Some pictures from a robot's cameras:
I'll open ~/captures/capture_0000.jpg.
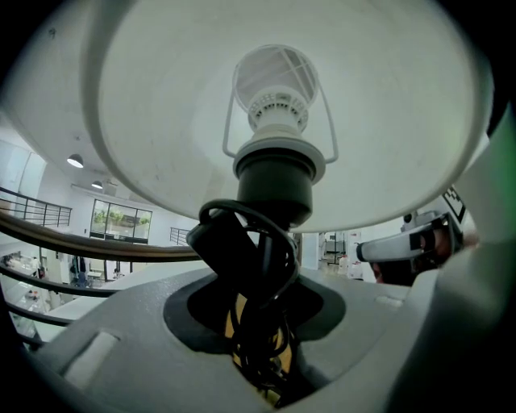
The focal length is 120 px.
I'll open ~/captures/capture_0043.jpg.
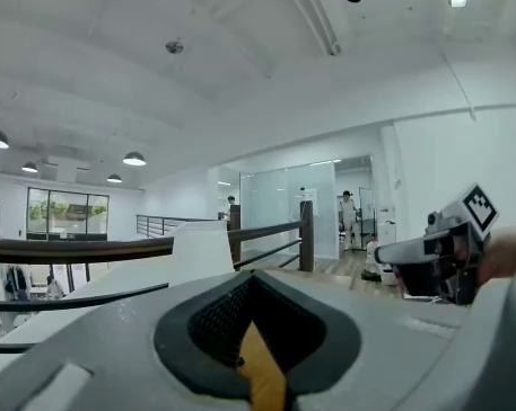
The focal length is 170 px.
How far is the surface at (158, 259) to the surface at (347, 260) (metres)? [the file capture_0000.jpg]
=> 3.88
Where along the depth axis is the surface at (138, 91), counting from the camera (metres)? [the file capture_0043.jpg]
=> 2.73
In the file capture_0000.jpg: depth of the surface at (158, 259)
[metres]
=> 0.46
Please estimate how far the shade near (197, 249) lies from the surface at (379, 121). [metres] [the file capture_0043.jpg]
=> 2.40
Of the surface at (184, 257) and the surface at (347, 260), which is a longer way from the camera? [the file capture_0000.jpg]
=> surface at (347, 260)
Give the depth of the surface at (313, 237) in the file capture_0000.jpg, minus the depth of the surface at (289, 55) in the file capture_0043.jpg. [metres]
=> 1.49
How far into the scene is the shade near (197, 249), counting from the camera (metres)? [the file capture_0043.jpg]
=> 0.33
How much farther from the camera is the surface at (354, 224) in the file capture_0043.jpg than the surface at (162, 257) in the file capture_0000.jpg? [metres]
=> 4.09
